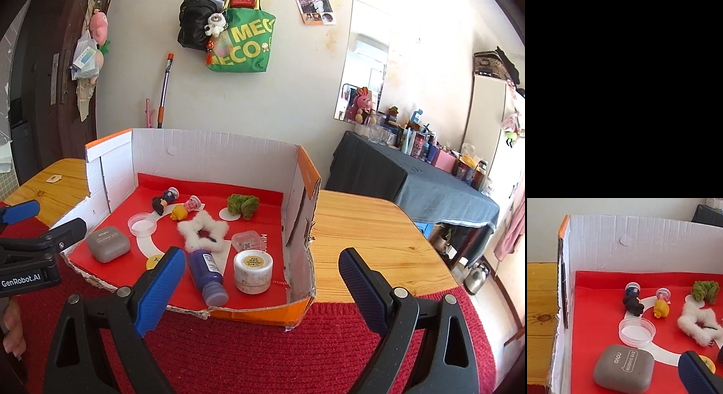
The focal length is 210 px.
- the grey eye-shadow case located at (x=624, y=369) → the surface at (x=599, y=244) length: 0.17 meters
- the low cardboard box located at (x=652, y=239) observed depth: 0.29 meters
- nearest to cam (the surface at (x=529, y=269)|the grey eye-shadow case located at (x=624, y=369)): the grey eye-shadow case located at (x=624, y=369)
- the surface at (x=657, y=336) depth value: 0.24 meters
- lens-to-surface at (x=599, y=244) distance: 0.28 meters
